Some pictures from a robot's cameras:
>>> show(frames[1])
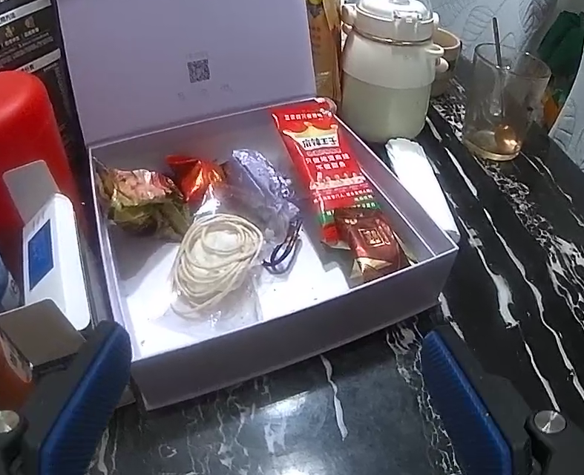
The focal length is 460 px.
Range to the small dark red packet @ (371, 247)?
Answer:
about 317 millimeters
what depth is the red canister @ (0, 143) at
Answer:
about 233 millimeters
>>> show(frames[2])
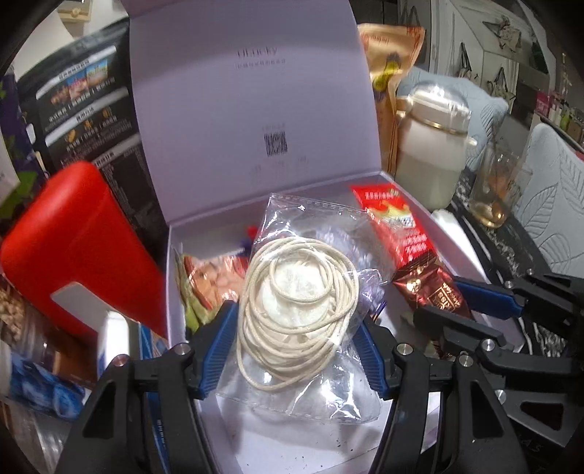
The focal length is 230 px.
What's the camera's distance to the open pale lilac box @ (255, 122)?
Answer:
about 164 millimeters
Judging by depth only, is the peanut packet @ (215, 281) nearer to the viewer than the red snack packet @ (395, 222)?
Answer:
yes
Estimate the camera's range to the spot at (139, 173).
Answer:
about 162 millimeters
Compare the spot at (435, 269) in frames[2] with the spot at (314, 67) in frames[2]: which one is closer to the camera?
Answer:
the spot at (435, 269) in frames[2]
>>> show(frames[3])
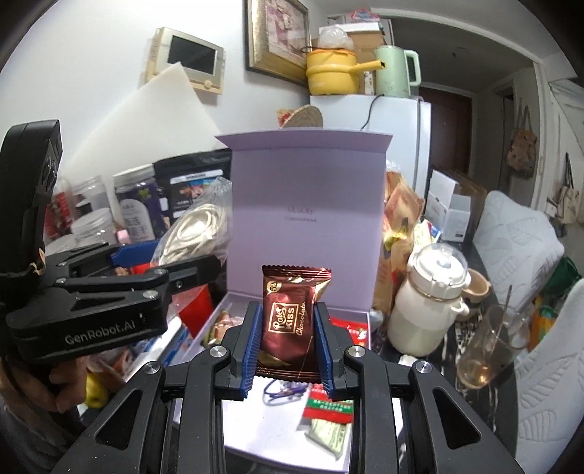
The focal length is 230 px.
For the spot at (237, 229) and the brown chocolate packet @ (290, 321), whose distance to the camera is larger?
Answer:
the spot at (237, 229)
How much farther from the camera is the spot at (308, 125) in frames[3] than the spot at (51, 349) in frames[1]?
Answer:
343 millimeters
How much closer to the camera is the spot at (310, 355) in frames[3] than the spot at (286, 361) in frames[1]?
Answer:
186 millimeters
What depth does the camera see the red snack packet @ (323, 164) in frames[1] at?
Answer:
about 364 millimeters
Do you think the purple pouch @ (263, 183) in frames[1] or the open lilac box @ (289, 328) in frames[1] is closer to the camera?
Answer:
the open lilac box
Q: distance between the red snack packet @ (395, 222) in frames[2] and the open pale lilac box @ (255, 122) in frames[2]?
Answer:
about 142 millimeters
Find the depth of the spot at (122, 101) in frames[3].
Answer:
about 278 millimeters
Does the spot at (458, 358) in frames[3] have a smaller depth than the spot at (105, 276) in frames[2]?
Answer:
no
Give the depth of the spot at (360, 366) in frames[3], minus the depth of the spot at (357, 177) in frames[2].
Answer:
-144 millimeters
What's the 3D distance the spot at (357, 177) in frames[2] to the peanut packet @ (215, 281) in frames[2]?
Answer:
about 166 millimeters
